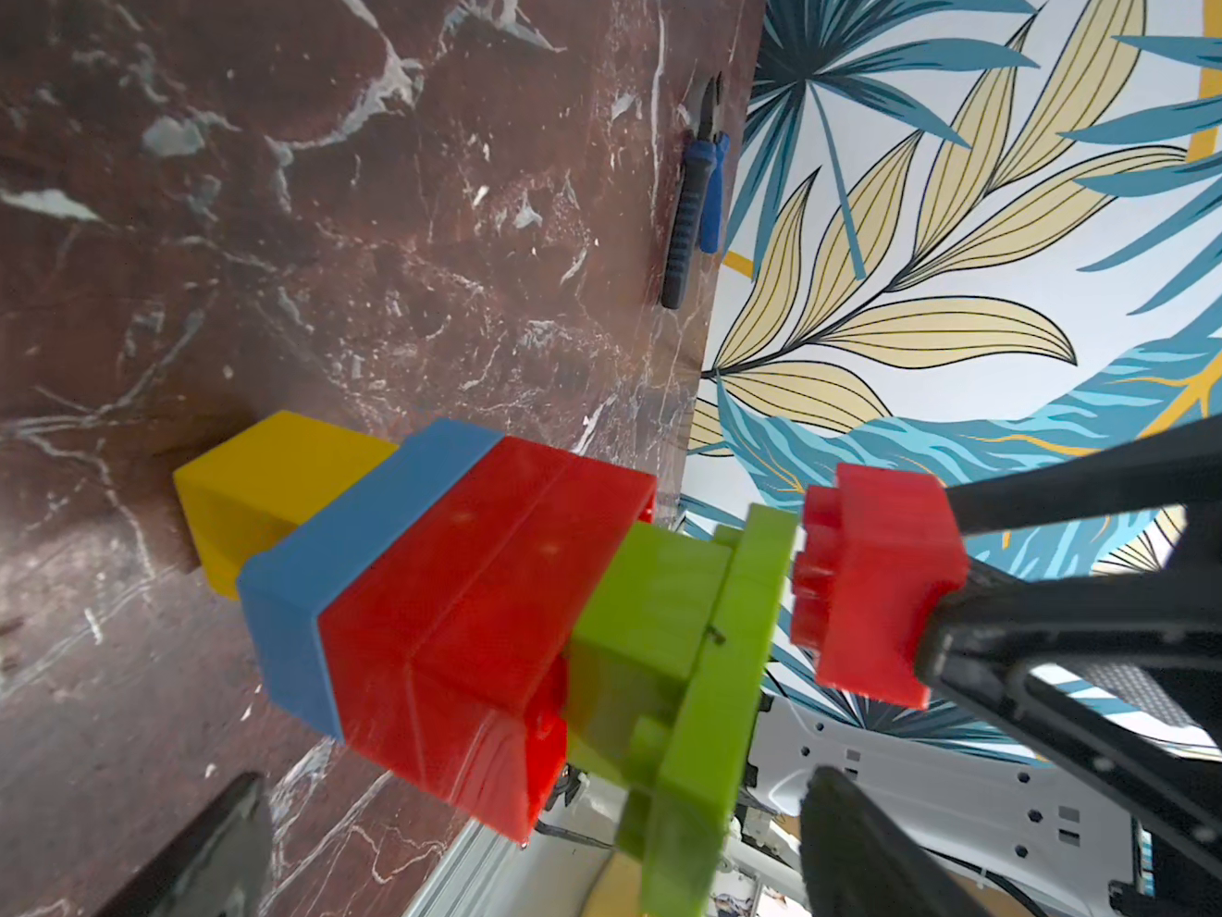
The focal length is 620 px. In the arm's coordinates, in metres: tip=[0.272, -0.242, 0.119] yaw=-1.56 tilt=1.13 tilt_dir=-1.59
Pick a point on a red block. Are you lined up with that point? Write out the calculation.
Red block: at (881, 562)
Spot straight below the gripper: (420, 738)
Offset right in the image ~ 0.048 m
Offset up in the image ~ 0.020 m
Image right, in the arm's axes = (cos(yaw), sin(yaw)) = (cos(-1.56), sin(-1.56)) = (0.011, -1.000)
Image up, in the arm's axes = (-sin(yaw), cos(yaw)) = (1.000, 0.011)
Move = offset right * image right + offset up * image up = 0.048 * (0.011, -1.000) + 0.020 * (1.000, 0.011) = (0.021, -0.048) m
Target = tip + move = (0.272, -0.242) + (0.021, -0.048) = (0.293, -0.290) m
Length of the move = sqrt(0.021**2 + (-0.048)**2) = 0.052 m
Lined up (within 0.02 m)? 0.052 >= 0.02, so no
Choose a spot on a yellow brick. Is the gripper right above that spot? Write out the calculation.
Yellow brick: at (282, 469)
Spot straight below the gripper: (420, 738)
Offset right in the image ~ 0.029 m (as if seen from straight overhead; perspective puts the point's pixel left of the landing spot)
Offset up in the image ~ 0.019 m
Image right, in the arm's axes = (cos(yaw), sin(yaw)) = (cos(-1.56), sin(-1.56)) = (0.011, -1.000)
Image up, in the arm's axes = (-sin(yaw), cos(yaw)) = (1.000, 0.011)
Move = offset right * image right + offset up * image up = 0.029 * (0.011, -1.000) + 0.019 * (1.000, 0.011) = (0.019, -0.029) m
Target = tip + move = (0.272, -0.242) + (0.019, -0.029) = (0.291, -0.271) m
Length of the move = sqrt(0.019**2 + (-0.029)**2) = 0.035 m
Lined up (within 0.02 m)? 0.035 >= 0.02, so no
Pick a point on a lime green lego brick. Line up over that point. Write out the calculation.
Lime green lego brick: at (634, 642)
Spot straight below the gripper: (420, 738)
Offset right in the image ~ 0.016 m
Offset up in the image ~ 0.019 m
Image right, in the arm's axes = (cos(yaw), sin(yaw)) = (cos(-1.56), sin(-1.56)) = (0.011, -1.000)
Image up, in the arm's axes = (-sin(yaw), cos(yaw)) = (1.000, 0.011)
Move = offset right * image right + offset up * image up = 0.016 * (0.011, -1.000) + 0.019 * (1.000, 0.011) = (0.019, -0.016) m
Target = tip + move = (0.272, -0.242) + (0.019, -0.016) = (0.291, -0.258) m
Length of the move = sqrt(0.019**2 + (-0.016)**2) = 0.025 m
Already lined up (within 0.02 m)? 0.025 >= 0.02, so no
